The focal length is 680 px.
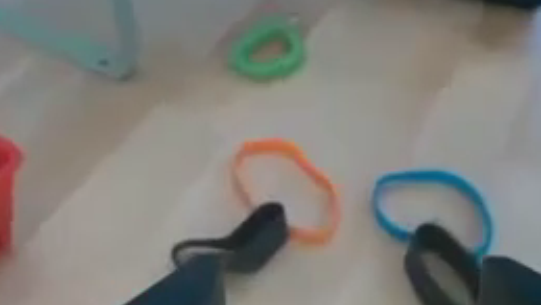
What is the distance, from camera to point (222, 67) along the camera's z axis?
16.28 inches

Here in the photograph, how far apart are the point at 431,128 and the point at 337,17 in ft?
0.377

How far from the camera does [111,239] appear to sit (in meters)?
0.320

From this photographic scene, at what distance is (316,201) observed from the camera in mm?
343

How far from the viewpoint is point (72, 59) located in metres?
0.409

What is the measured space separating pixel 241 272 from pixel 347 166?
0.090m

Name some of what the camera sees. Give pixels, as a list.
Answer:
- orange band (287,184)
- black band (443,283)

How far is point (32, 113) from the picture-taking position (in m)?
0.377

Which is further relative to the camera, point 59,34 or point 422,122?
point 59,34

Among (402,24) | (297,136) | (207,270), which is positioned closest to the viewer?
(207,270)

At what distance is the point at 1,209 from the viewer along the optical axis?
0.285 metres

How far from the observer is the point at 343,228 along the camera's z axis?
0.332 metres

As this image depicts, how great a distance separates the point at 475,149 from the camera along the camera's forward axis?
14.84 inches

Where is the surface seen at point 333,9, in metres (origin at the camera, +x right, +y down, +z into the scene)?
(0.043, -0.098, 0.466)

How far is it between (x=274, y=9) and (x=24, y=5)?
165 mm

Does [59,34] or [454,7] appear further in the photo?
[454,7]

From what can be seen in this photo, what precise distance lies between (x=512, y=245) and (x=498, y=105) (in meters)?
0.107

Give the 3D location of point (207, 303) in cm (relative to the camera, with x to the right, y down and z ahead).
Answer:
(-0.8, 2.0, 8.7)
